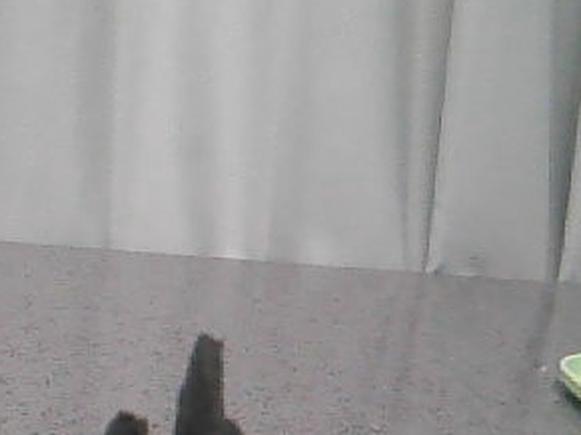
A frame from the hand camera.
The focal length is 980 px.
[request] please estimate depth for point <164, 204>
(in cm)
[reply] 77.5
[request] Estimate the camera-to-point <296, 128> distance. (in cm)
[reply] 77.5
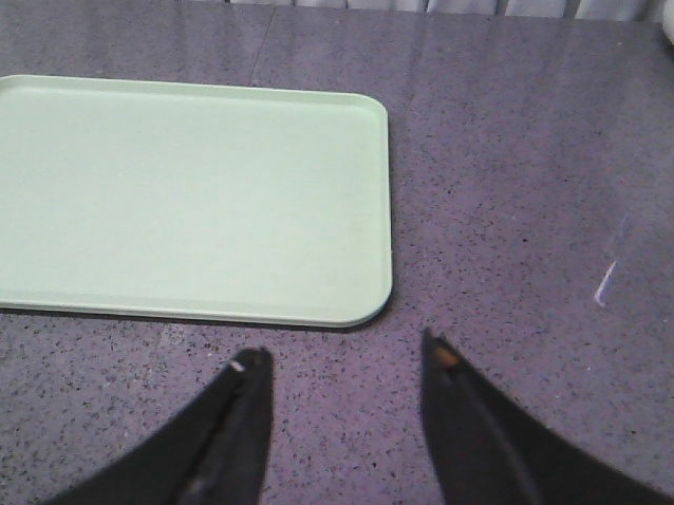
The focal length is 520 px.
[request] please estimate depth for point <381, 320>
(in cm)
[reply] 32.2
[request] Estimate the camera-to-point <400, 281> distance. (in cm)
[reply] 34.3
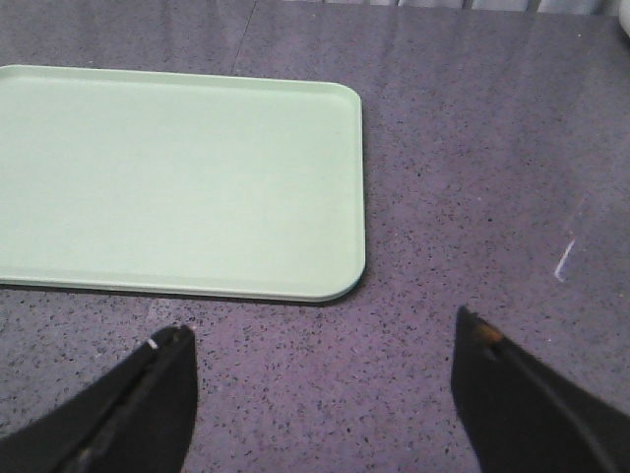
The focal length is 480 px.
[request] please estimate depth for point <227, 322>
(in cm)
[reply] 30.2
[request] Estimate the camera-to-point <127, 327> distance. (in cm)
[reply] 29.9
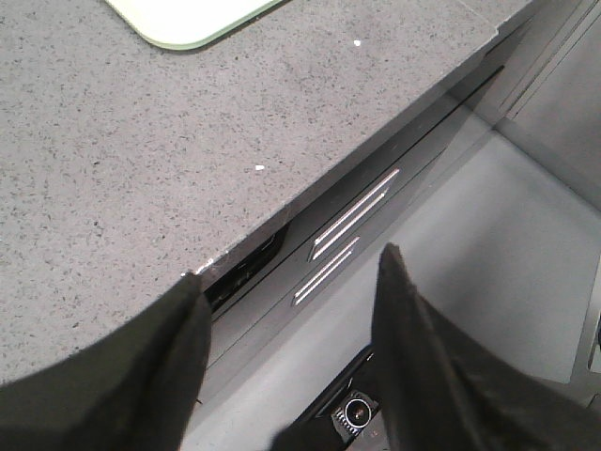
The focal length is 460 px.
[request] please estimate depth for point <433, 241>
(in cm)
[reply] 110.2
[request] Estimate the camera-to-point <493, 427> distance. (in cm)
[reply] 6.8
